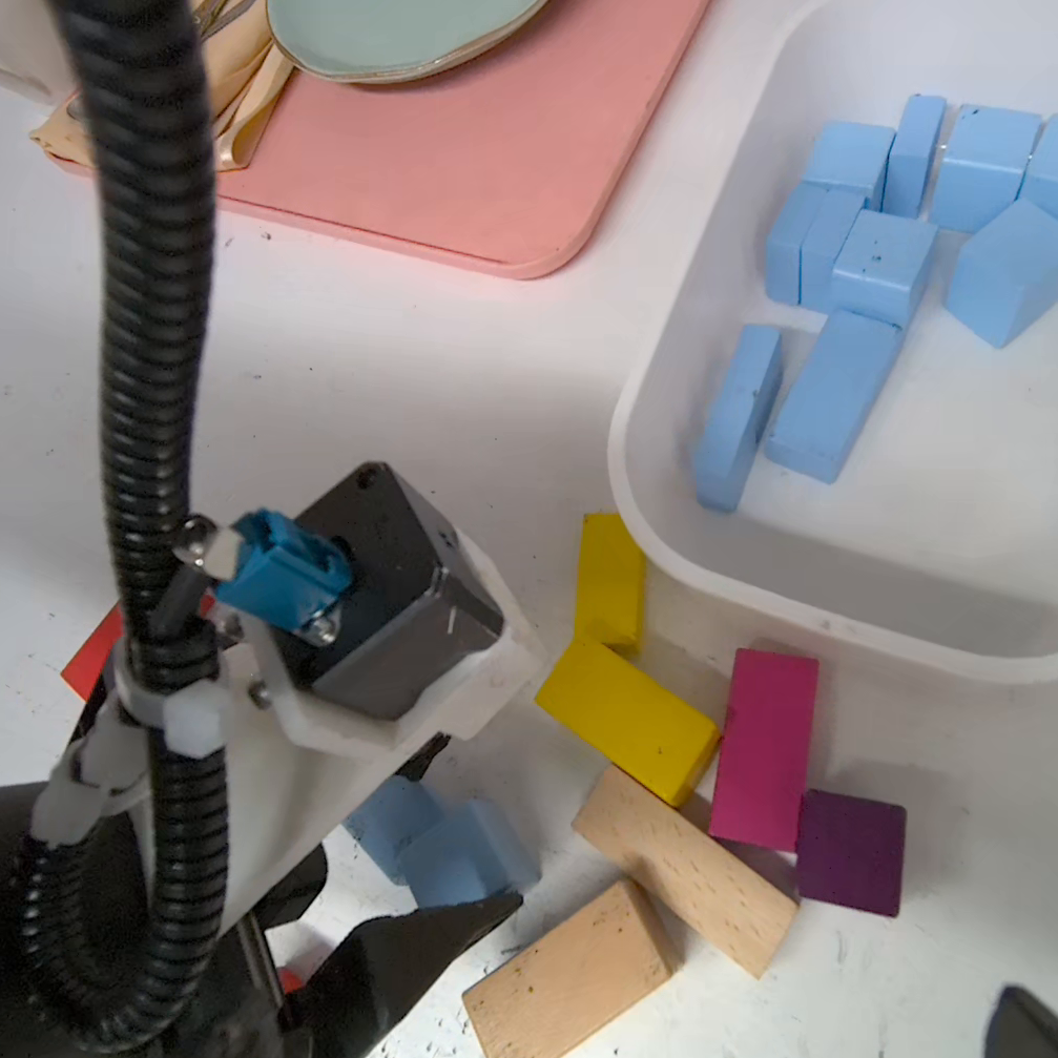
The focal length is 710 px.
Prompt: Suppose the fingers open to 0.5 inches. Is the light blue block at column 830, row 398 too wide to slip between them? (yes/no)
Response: yes

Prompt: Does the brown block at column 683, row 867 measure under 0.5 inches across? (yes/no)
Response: no

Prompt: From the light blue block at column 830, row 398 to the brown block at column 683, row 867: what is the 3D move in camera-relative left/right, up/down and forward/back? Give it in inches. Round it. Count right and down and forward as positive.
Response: (-2, 6, -2)

